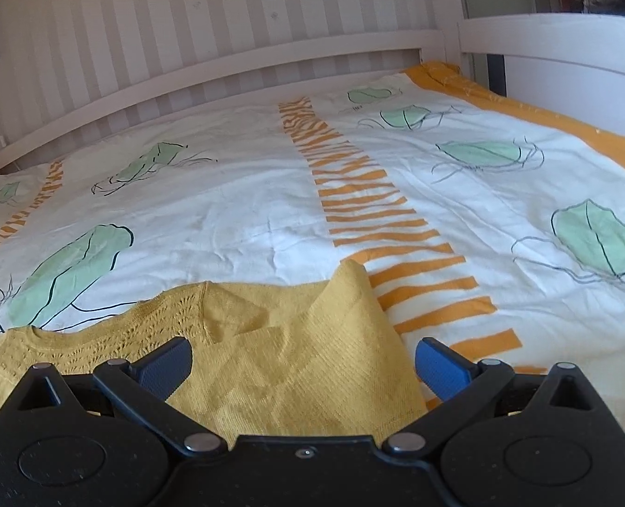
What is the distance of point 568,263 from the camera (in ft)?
0.758

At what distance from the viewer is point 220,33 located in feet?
3.135

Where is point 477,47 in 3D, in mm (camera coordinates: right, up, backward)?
(497, 622, -823)

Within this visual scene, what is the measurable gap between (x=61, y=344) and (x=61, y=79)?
1.190 metres

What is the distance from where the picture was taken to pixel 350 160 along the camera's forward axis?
0.537 metres

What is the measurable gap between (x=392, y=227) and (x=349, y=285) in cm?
12.8

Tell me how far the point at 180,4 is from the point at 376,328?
3.972 ft

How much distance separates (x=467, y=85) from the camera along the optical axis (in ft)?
2.682

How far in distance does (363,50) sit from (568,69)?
67.3 cm

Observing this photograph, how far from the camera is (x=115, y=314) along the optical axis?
30.0 cm

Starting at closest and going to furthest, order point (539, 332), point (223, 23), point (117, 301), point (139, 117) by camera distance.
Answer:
point (539, 332), point (117, 301), point (223, 23), point (139, 117)

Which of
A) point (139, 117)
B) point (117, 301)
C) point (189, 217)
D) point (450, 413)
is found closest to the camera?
point (450, 413)

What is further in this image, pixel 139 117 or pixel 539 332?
pixel 139 117

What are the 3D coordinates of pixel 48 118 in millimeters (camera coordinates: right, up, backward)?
(-1005, 525, -965)

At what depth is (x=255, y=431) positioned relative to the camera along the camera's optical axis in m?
0.170

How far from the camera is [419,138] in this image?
1.889 ft

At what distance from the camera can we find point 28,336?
292mm

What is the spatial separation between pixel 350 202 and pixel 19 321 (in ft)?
1.535

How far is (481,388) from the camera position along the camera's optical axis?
74 millimetres

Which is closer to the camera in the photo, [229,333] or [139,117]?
[229,333]

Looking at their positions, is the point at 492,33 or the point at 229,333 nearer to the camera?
the point at 229,333

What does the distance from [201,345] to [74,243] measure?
433 millimetres

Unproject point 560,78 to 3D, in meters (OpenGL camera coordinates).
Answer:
(0.556, 0.396, -0.552)
